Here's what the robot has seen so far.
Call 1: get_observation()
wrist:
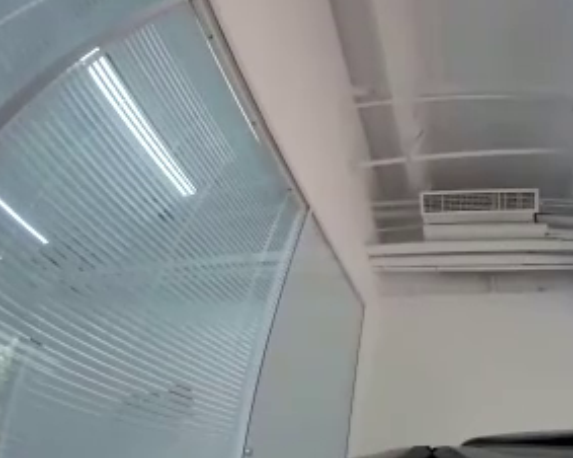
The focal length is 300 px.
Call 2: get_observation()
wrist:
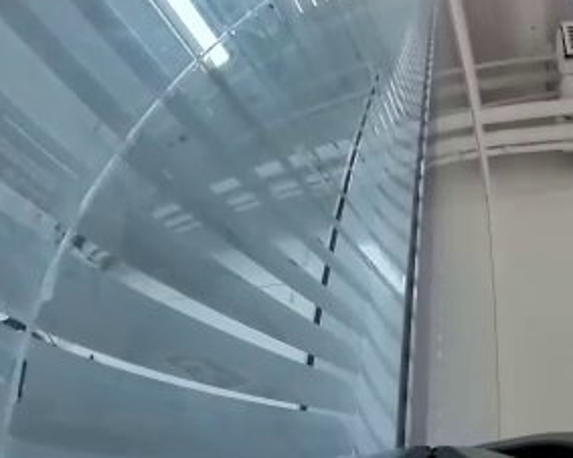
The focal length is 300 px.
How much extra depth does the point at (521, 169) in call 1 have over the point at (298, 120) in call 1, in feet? 1.2 ft.
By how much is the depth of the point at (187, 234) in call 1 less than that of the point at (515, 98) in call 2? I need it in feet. 1.7 ft.
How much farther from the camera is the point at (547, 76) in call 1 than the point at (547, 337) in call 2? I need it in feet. 1.6 ft.
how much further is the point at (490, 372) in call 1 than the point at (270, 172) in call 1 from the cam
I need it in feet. 1.0 ft.
